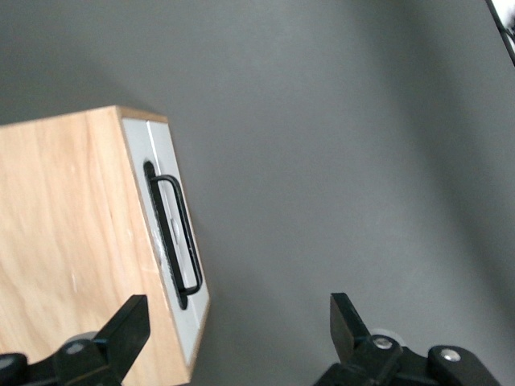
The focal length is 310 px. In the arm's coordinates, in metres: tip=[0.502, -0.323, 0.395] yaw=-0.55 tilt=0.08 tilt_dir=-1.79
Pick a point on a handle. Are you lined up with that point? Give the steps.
Handle: pixel (153, 180)
Going straight down, the gripper lands at: (248, 194)
Offset right in the picture ≈ -0.116 m
Offset up in the picture ≈ 0.047 m
Picture right, in the arm's axes = (cos(yaw), sin(yaw)) = (cos(-0.55), sin(-0.55)) = (0.853, -0.523)
Picture up, in the arm's axes = (-sin(yaw), cos(yaw)) = (0.523, 0.853)
Move = offset right · picture right + offset up · picture up = -0.116 · (0.853, -0.523) + 0.047 · (0.523, 0.853) = (-0.074, 0.101) m
Target = tip + move = (0.502, -0.323) + (-0.074, 0.101) = (0.428, -0.222) m
Distance to move = √((-0.074)² + 0.101²) = 0.125 m
Lined up (within 0.02 m)? 0.125 ≥ 0.02, so no
